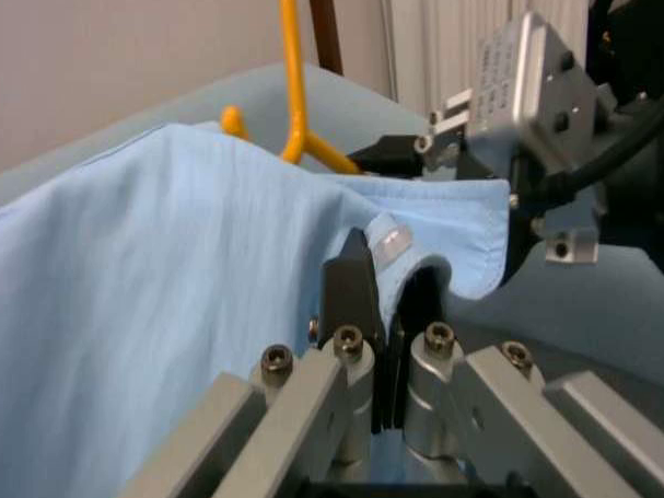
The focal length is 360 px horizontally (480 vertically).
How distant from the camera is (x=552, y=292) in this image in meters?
0.441

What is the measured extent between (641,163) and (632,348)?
31.9 cm

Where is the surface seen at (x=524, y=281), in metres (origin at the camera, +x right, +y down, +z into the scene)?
(0.249, 0.032, 0.459)

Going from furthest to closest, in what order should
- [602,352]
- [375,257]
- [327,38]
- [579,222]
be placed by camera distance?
[327,38] → [602,352] → [579,222] → [375,257]

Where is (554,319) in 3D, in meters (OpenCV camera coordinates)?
(0.280, 0.066, 0.448)

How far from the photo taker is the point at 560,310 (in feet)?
1.444

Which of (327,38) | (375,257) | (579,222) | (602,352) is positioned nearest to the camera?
(375,257)

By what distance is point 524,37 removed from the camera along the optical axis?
0.536ft

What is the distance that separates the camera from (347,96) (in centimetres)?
58.4

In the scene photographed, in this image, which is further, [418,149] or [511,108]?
[418,149]

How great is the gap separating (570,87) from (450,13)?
33.94 inches

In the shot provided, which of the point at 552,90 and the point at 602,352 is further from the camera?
the point at 602,352

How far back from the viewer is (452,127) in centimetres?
22.3

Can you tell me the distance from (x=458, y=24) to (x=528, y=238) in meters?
0.872

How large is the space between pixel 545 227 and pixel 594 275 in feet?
0.954

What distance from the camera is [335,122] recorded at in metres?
0.579

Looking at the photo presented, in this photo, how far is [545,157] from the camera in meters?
0.167

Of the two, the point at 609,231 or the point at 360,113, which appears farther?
the point at 360,113

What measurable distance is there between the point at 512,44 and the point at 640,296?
13.56 inches

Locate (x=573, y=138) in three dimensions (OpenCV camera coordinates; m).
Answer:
(0.115, -0.039, 0.169)

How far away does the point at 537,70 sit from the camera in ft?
0.521

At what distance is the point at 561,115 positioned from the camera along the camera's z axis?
0.163 m
